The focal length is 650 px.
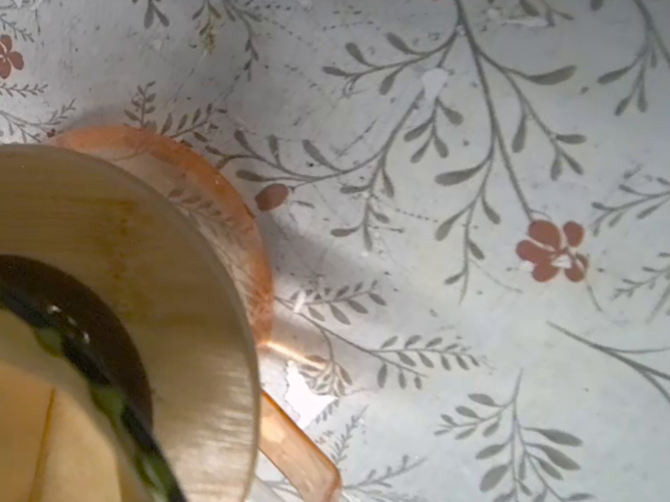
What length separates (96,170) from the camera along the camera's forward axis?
117 millimetres

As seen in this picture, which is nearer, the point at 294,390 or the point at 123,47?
the point at 123,47

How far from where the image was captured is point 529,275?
230 mm

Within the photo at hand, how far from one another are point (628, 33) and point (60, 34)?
0.161m

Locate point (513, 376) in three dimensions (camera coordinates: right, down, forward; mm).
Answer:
(48, 35, 238)

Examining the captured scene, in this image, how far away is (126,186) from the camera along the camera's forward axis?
118 mm

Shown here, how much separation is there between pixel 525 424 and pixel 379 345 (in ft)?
0.155

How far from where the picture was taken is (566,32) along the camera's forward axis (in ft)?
0.698

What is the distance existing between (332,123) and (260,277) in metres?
0.051

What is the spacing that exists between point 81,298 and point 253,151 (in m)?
0.105

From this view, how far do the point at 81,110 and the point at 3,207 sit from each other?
0.100 metres

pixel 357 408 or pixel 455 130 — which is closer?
pixel 455 130

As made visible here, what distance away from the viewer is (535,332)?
23.5 cm

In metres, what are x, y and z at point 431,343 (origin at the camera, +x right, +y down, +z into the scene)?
(0.026, 0.027, 0.235)

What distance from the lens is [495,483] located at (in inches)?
9.75

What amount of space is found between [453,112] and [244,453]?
0.124 m

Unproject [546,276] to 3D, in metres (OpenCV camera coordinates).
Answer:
(0.056, 0.006, 0.231)

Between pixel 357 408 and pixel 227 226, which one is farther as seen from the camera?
pixel 357 408

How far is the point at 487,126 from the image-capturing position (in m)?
0.218

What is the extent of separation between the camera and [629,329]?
23.6cm

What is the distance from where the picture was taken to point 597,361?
238mm
